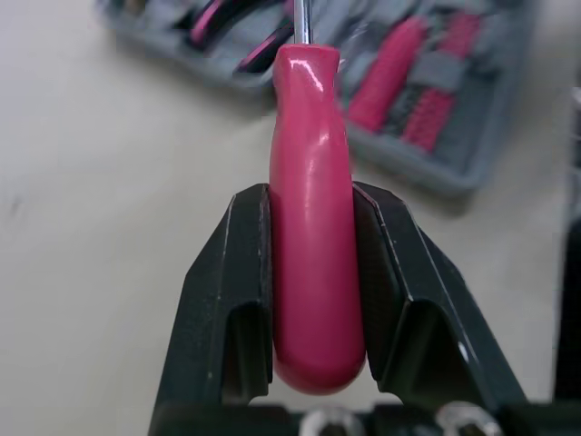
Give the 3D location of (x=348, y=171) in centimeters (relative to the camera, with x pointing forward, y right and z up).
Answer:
(8.6, 1.4, 1.1)

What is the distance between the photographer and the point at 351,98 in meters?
0.206

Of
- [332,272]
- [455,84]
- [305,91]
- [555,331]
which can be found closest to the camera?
[332,272]

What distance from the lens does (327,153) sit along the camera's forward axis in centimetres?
8.4

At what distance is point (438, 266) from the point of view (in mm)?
62

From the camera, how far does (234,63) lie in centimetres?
21.5

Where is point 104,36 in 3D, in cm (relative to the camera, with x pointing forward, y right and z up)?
(23.2, -12.3, 11.9)

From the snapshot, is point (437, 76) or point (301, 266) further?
point (437, 76)

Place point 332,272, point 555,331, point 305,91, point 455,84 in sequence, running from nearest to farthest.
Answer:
point 332,272 < point 305,91 < point 555,331 < point 455,84

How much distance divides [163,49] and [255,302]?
225 millimetres

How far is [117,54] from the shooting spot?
0.225 m

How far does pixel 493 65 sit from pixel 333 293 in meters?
0.235

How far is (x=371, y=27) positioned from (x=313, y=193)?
204 millimetres

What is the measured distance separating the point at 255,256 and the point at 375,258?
0.073 feet

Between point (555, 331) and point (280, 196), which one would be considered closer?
point (280, 196)

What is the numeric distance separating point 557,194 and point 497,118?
5.5cm

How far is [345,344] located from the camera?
0.222ft

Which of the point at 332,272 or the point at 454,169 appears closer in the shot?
the point at 332,272

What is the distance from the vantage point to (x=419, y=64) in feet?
0.737

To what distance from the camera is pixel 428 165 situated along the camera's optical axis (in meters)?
0.185

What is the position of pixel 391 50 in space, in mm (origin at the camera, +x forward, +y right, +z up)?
(222, 64, 105)

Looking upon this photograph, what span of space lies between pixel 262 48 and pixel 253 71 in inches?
0.64

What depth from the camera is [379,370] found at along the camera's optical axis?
6.4cm
